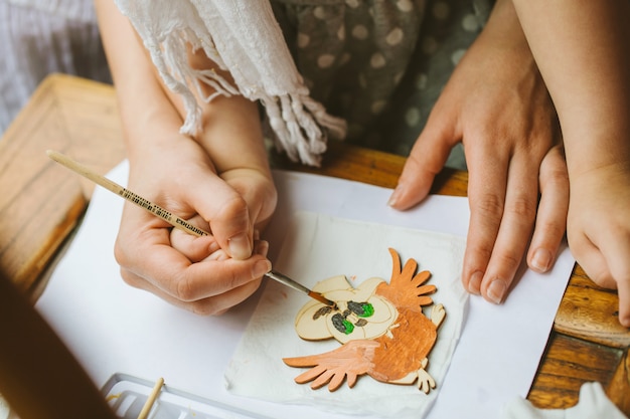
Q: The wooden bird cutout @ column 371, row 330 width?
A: 8.5 cm
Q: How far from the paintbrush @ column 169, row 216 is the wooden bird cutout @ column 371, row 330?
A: 11.9 cm
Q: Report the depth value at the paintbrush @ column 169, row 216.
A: 49.9 cm
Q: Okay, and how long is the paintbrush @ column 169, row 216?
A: 16.5 cm
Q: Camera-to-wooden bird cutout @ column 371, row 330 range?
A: 50.0 cm
